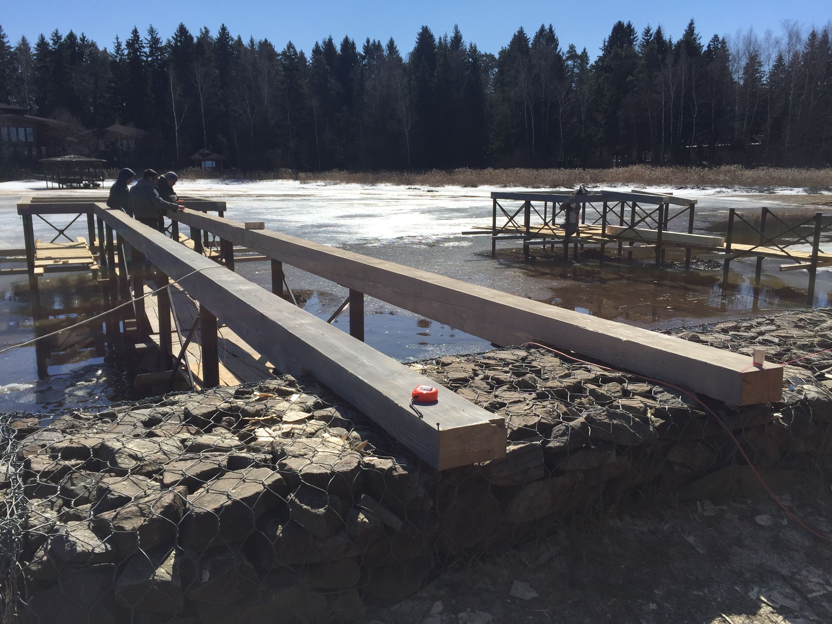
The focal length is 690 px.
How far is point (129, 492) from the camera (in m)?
2.234
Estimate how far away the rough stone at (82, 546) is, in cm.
199.1
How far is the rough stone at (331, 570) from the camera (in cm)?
227.1
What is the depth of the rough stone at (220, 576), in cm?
208.0
